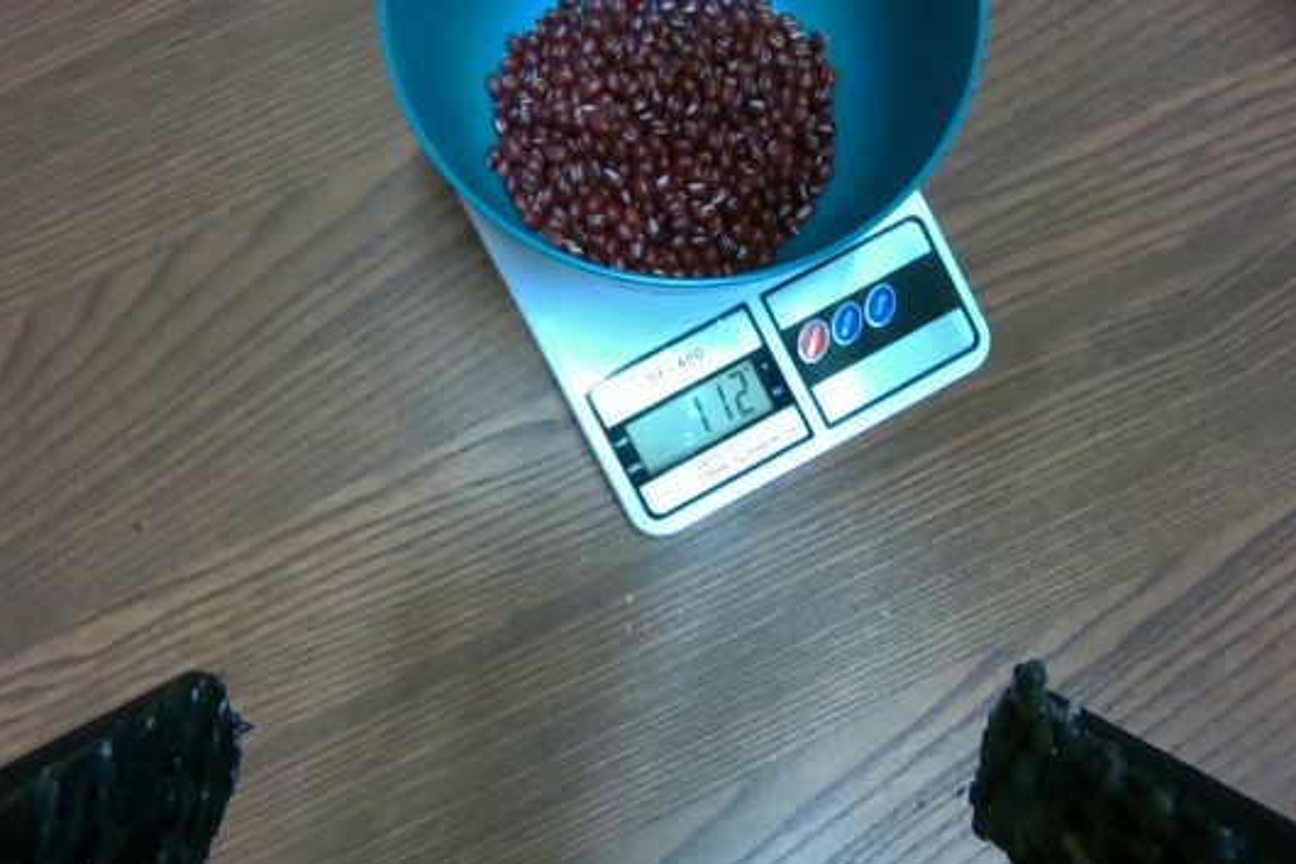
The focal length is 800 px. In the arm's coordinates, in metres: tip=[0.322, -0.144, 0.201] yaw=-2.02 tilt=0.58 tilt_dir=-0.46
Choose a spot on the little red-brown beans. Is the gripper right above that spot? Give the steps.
Little red-brown beans: at (657, 133)
Where the gripper would land: (614, 597)
Error right in the picture ≈ 0.012 m
Error up in the picture ≈ 0.155 m
Picture right, in the arm's axes = (cos(yaw), sin(yaw)) = (cos(-2.02), sin(-2.02)) = (-0.434, -0.901)
Picture up, in the arm's axes = (-sin(yaw), cos(yaw)) = (0.901, -0.434)
Move = error right × picture right + error up × picture up = 0.012 × (-0.434, -0.901) + 0.155 × (0.901, -0.434) = (0.134, -0.078) m
Goal = tip + move = (0.322, -0.144) + (0.134, -0.078) = (0.456, -0.222) m
Distance to move = √(0.134² + (-0.078)²) = 0.155 m
Lined up (within 0.02 m)? 0.155 ≥ 0.02, so no
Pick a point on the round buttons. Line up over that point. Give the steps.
Round buttons: at (845, 323)
Where the gripper would land: (614, 597)
Error right in the picture ≈ 0.084 m
Error up in the picture ≈ 0.103 m
Picture right, in the arm's axes = (cos(yaw), sin(yaw)) = (cos(-2.02), sin(-2.02)) = (-0.434, -0.901)
Picture up, in the arm's axes = (-sin(yaw), cos(yaw)) = (0.901, -0.434)
Move = error right × picture right + error up × picture up = 0.084 × (-0.434, -0.901) + 0.103 × (0.901, -0.434) = (0.056, -0.120) m
Goal = tip + move = (0.322, -0.144) + (0.056, -0.120) = (0.378, -0.264) m
Distance to move = √(0.056² + (-0.120)²) = 0.132 m
Lined up already (within 0.02 m)? 0.132 ≥ 0.02, so no
